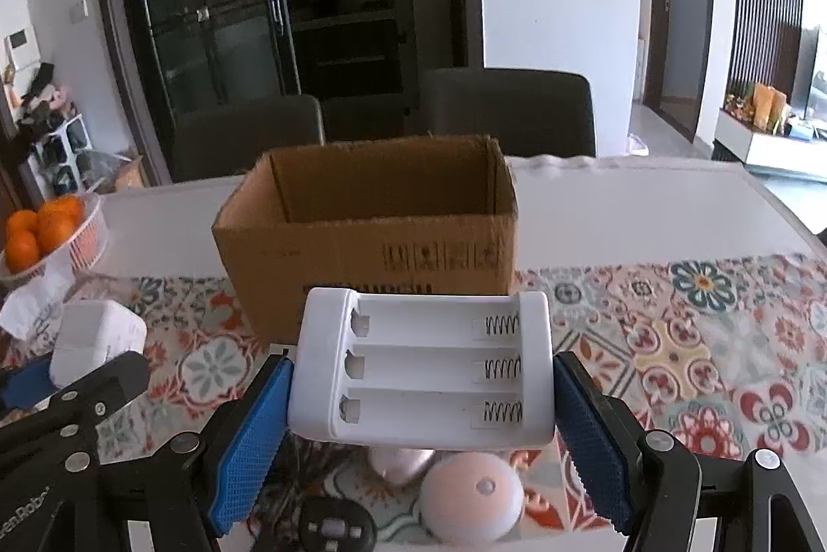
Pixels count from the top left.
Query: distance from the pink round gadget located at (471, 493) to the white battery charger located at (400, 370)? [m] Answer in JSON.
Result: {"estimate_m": 0.174}
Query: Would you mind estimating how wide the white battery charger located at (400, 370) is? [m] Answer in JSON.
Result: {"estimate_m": 0.045}
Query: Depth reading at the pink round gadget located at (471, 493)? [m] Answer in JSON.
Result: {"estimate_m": 0.231}
